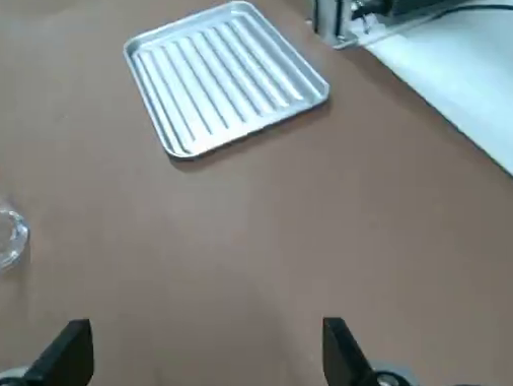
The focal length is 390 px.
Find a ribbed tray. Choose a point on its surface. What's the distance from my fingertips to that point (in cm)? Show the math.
Where the fingertips would meet: at (210, 320), depth ≈ 15.6 cm
Ribbed tray: at (218, 76), depth ≈ 49.7 cm
Ahead = object depth − fingertip depth = 49.7 − 15.6 = 34.1 cm
Right of the fingertips ≈ -0.9 cm
Down from the fingertips ≈ -18.8 cm
Straight-line distance = √(ahead² + right² + down²) = √(34.1² + (-0.9)² + (-18.8)²) = 38.9 cm
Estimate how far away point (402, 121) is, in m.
0.414
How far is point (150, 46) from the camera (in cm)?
55.8
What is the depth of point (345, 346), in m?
0.116
